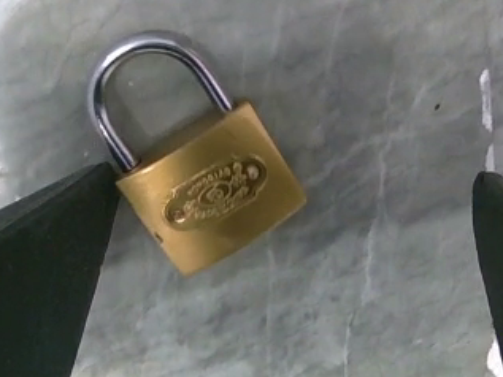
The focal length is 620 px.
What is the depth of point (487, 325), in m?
0.196
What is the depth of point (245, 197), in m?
0.151
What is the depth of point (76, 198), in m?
0.127
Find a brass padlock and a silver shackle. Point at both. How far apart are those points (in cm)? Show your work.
Brass padlock: pixel (226, 187), depth ≈ 14.9 cm
Silver shackle: pixel (154, 41), depth ≈ 14.6 cm
Offset in the image plane ≈ 3.8 cm
Depth offset = 14.9 - 14.6 = 0.3 cm
Straight-line distance = √(offset in the image plane² + depth offset²) = √(3.8² + 0.3²) = 3.8 cm
